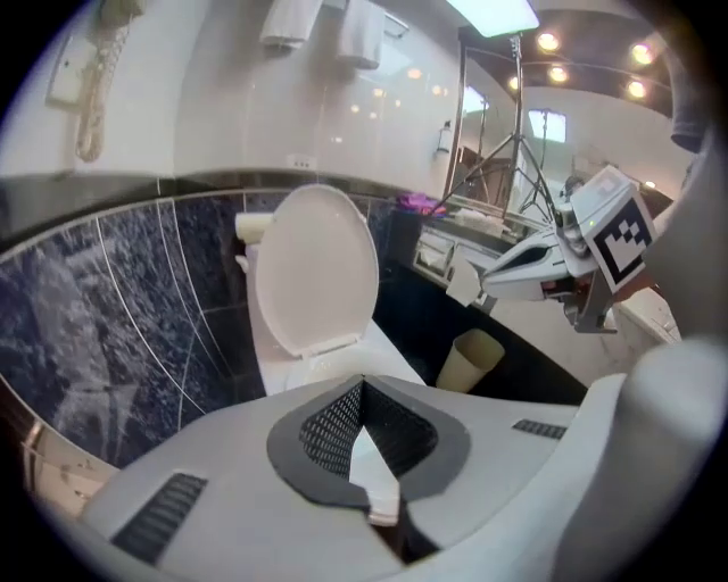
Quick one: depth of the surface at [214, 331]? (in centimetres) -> 57.8
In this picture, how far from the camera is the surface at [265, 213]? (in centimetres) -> 49.9
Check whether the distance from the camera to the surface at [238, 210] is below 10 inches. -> Nope
